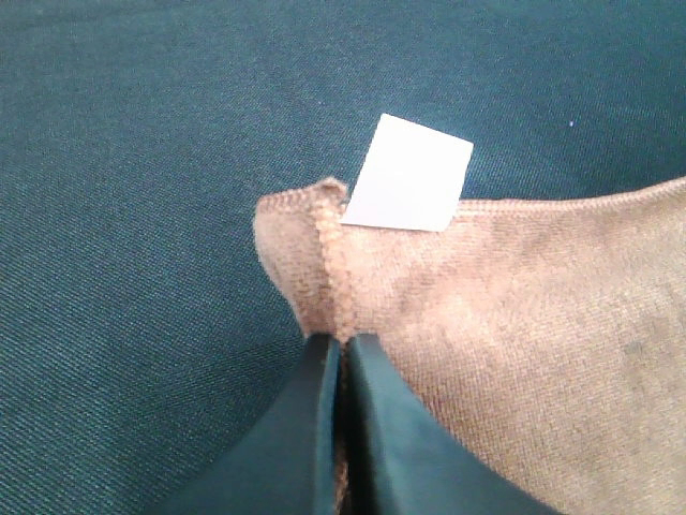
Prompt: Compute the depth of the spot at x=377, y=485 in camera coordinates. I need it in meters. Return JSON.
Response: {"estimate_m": 0.066}

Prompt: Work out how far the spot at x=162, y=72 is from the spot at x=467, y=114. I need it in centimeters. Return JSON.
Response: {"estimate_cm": 21.1}

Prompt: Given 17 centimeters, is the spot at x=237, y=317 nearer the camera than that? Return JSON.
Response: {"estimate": false}

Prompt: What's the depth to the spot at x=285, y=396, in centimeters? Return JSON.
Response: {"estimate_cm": 8.9}

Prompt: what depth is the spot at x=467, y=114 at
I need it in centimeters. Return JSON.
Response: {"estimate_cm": 35.5}

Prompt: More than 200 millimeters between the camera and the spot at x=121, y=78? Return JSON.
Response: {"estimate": true}

